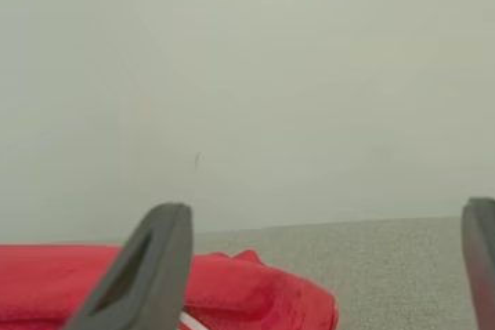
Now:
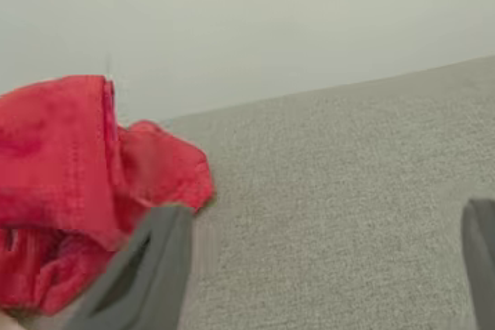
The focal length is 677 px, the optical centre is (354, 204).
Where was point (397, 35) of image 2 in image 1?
[476, 169]
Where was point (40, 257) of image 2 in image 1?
out of view
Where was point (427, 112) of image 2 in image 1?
out of view
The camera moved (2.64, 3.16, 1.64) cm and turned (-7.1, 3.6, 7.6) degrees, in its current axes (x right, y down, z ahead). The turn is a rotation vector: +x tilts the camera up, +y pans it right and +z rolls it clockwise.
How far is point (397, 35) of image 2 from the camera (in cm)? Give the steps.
In image 1: (476, 169)
Lens distortion: small
Corrected for the turn = (476, 169) rotated by (7.1, -3.6, -7.6) degrees = (423, 72)
Shift in y = 72 - 35 = 37 px
Pixels from centre = 72 - 204 = -132 px
Depth = (focal length * move down - pixels from centre * move ahead) / shift = (677 * 3.16 - (-132) * 1.64) / 37 = (2139.32 - (-216.48)) / 37 = 2355.8 / 37 = 63.7 cm
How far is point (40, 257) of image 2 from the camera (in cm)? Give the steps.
In image 1: out of view, so can't triangulate
Estimated depth: about 28.1 cm
